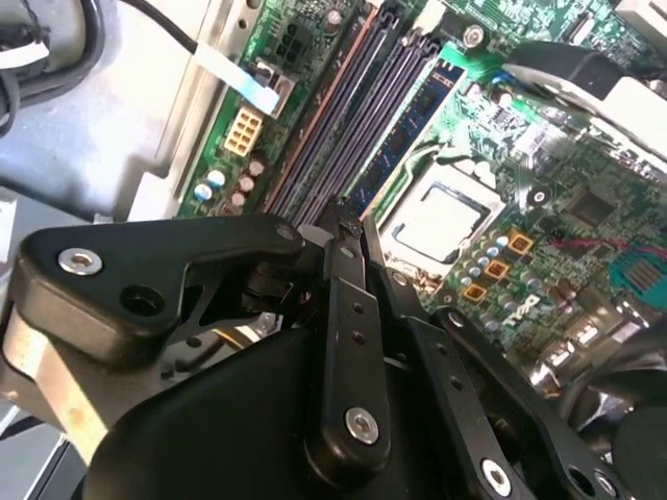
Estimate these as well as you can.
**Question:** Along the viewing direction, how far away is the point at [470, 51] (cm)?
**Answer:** 17.2

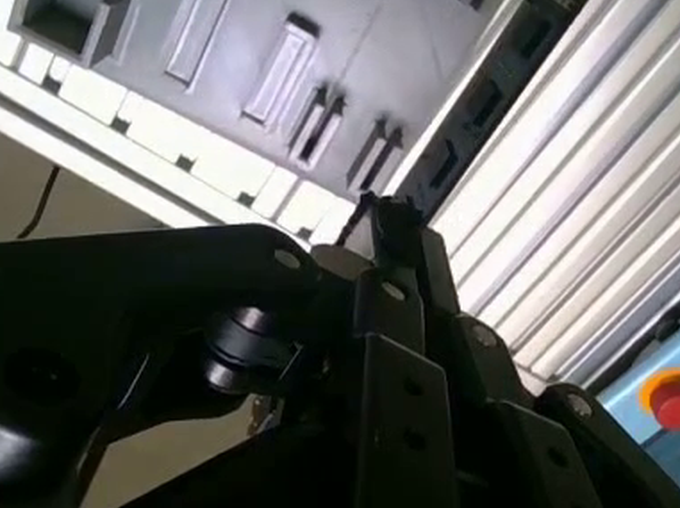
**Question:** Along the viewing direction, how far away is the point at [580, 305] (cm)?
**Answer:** 44.1

